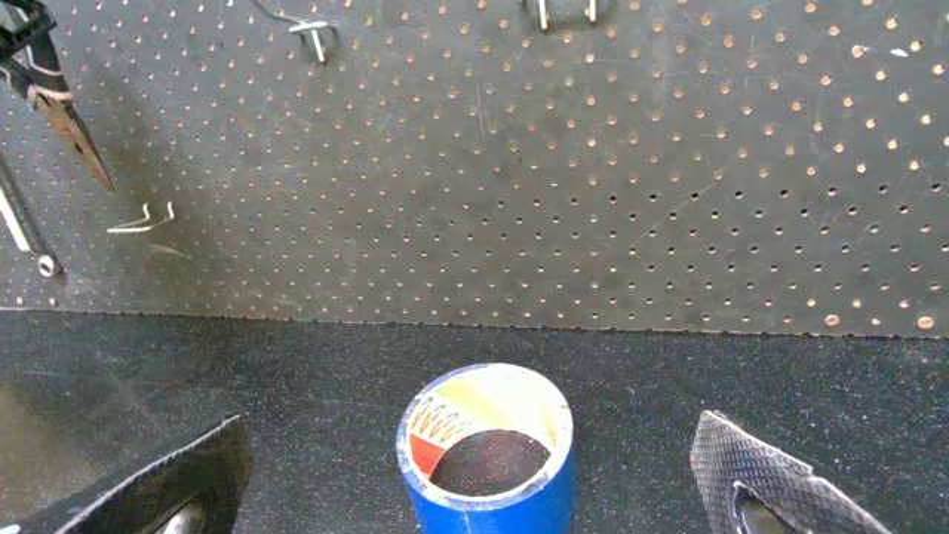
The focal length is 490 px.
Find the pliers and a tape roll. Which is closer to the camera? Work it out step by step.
Pliers: at (34, 74), depth ≈ 34.7 cm
Tape roll: at (490, 416), depth ≈ 28.8 cm
Comparison: 28.8 < 34.7
Answer: tape roll
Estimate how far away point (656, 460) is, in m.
0.268
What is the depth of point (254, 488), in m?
0.290
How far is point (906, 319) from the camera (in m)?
0.314
